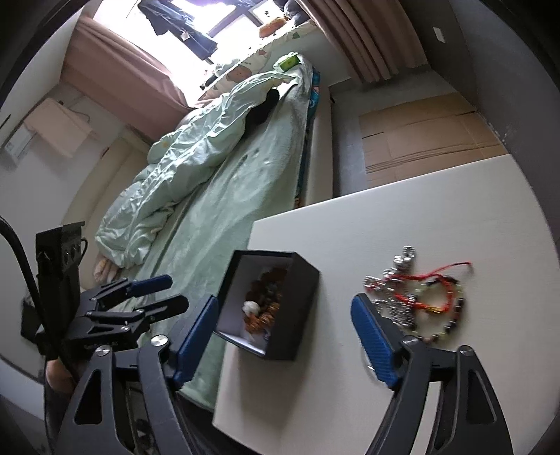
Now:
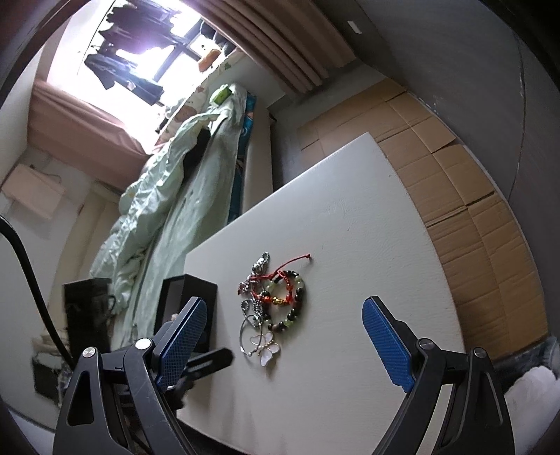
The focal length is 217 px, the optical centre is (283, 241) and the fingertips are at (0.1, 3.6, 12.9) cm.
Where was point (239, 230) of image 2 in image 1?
[351, 209]
